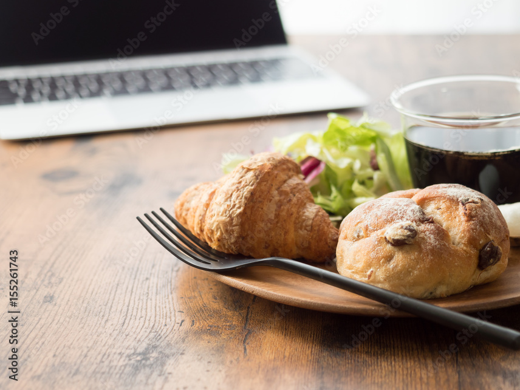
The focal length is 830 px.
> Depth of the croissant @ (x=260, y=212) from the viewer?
40.7 cm
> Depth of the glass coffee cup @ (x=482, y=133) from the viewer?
45.0 cm
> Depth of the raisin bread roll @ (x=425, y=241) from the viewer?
36.5 cm
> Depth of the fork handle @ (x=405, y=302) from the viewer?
34.1 cm
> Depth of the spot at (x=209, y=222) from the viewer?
40.8 cm
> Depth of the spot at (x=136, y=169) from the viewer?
58.3 cm
